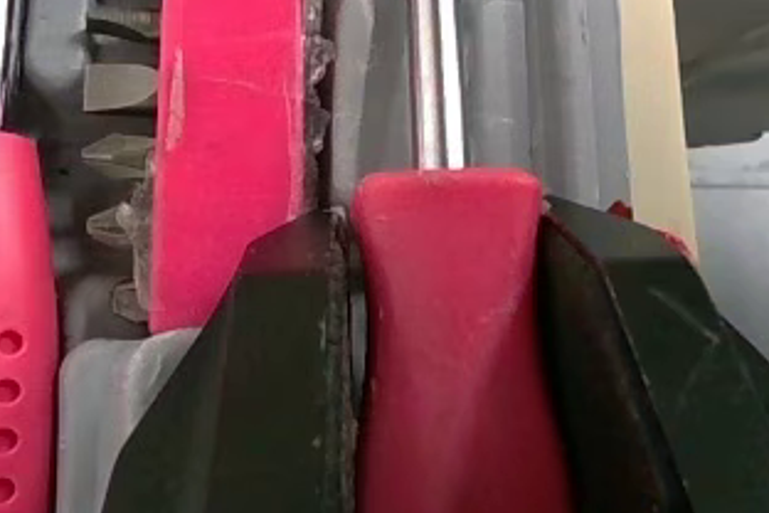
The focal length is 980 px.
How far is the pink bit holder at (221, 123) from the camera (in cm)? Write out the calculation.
Real size ≈ 1.7 cm
Endpoints: (156, 119), (311, 130)
Apparent size = √((311 - 156)² + (130 - 119)²) = 155 px
Distance = focal length · real size / apparent size = 980 · 1.7 / 155 = 10.7 cm
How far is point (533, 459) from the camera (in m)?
0.08
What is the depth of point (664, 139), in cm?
13.1
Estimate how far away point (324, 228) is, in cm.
9.0
